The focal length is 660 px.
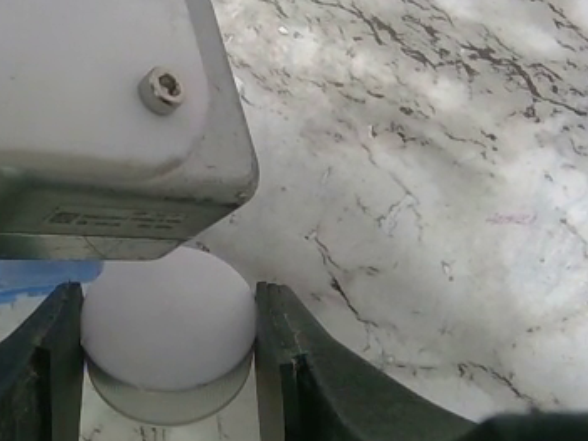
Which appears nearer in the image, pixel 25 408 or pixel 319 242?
pixel 25 408

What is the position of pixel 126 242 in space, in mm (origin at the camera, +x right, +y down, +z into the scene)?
(-24, 3, 92)

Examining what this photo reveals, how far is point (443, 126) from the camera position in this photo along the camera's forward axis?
0.175 meters

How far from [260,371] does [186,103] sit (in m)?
0.057

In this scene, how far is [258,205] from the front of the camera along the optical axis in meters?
0.184

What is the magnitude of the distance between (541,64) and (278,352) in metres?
0.111

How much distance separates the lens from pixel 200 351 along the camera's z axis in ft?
0.434

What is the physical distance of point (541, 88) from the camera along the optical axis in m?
0.171

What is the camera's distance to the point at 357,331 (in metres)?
0.177

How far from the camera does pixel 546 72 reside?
171 millimetres

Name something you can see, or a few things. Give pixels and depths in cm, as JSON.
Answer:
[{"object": "white round cap", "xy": [166, 321], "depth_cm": 13.6}]

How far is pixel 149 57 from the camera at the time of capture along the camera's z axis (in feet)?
0.262

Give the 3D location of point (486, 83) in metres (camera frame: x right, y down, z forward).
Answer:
(0.048, -0.035, 0.174)

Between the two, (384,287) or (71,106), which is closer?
(71,106)

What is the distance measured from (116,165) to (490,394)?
0.129m

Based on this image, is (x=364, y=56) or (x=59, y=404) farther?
(x=364, y=56)

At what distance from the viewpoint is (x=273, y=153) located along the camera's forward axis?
0.605ft

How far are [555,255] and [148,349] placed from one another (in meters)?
0.101
